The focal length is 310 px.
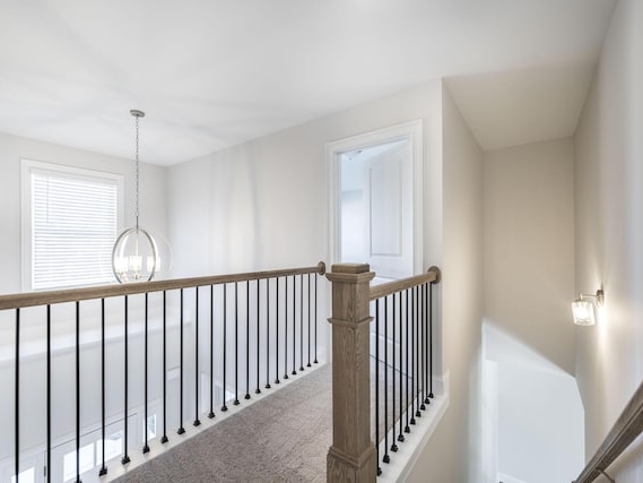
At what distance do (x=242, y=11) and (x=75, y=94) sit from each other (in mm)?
1855

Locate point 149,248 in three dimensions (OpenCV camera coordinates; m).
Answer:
(-2.62, 0.10, 4.87)

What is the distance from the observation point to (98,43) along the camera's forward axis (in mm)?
2010

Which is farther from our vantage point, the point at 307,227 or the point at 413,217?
the point at 307,227

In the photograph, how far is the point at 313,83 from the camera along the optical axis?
2.47 metres

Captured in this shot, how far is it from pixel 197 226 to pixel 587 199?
4.44m

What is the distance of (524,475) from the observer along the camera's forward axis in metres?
4.11

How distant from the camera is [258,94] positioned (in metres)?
2.67

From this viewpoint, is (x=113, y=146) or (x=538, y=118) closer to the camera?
(x=538, y=118)

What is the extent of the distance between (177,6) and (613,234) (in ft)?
9.22

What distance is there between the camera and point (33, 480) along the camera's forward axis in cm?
341

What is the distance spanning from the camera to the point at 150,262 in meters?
3.20

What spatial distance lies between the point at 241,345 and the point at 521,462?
4.02 metres

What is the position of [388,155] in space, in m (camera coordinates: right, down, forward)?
(0.64, -0.83, 3.01)

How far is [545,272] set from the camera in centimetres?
349

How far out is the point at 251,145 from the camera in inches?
148

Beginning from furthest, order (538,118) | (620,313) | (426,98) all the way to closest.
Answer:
(538,118) > (426,98) > (620,313)

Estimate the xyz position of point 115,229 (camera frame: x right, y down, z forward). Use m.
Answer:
(-2.89, -0.18, 4.49)

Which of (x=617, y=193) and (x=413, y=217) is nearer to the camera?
(x=617, y=193)

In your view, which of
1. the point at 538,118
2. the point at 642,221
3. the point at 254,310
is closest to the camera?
the point at 642,221

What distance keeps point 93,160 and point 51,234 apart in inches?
42.9

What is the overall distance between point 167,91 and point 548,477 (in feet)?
19.9

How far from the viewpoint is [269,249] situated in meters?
3.52
